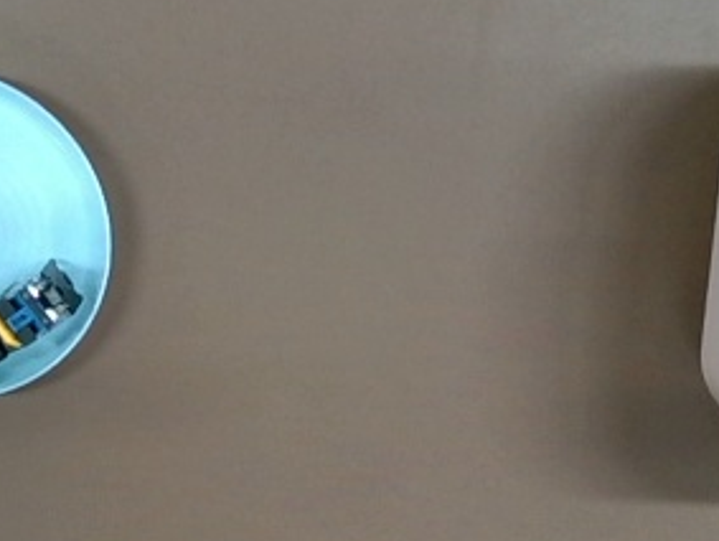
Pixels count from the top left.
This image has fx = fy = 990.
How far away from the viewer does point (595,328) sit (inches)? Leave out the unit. 22.8
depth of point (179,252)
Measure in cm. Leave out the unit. 55.2
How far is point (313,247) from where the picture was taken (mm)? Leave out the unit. 557
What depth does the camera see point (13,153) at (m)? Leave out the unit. 0.530
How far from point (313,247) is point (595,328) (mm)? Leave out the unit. 170
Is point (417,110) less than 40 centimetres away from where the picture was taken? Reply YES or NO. NO.
